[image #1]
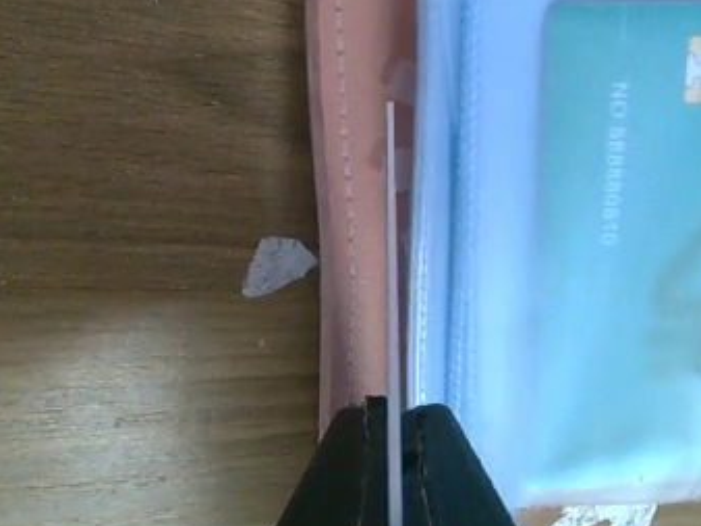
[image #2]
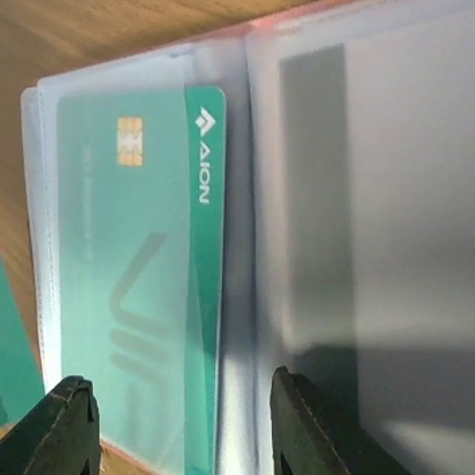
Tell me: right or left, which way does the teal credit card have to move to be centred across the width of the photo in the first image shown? left
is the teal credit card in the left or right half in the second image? left
